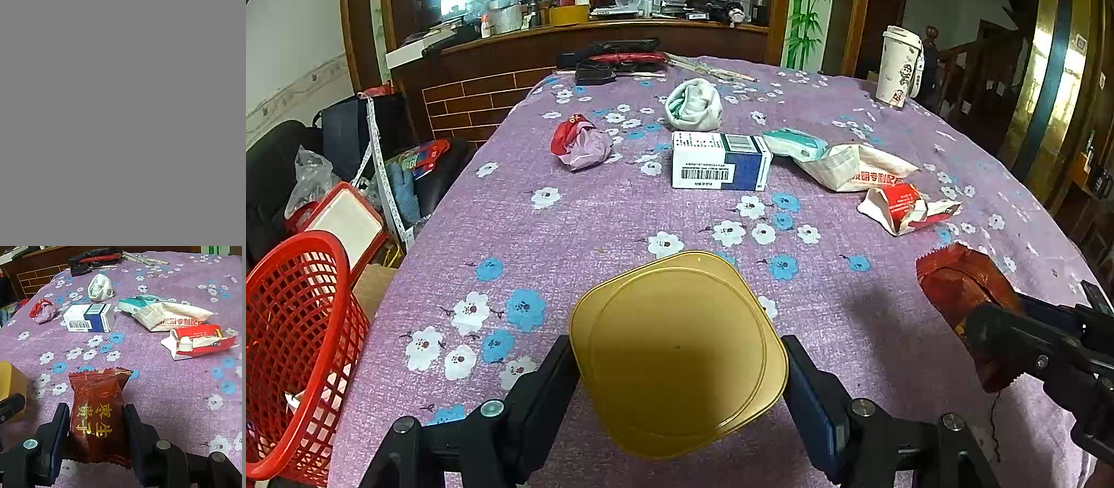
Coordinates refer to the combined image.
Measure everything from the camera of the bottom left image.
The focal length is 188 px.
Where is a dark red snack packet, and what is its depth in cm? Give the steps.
Pixel: (97, 412)
Edges: (71, 417), (123, 418)
Apparent size = √((123 − 71)² + (418 − 417)²) = 52 px
Real size ≈ 3.0 cm
Distance = focal length × real size / apparent size = 188 × 3.0 / 52 = 10.8 cm
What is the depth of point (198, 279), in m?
0.396
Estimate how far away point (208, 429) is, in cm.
14.7
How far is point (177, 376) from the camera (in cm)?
20.4
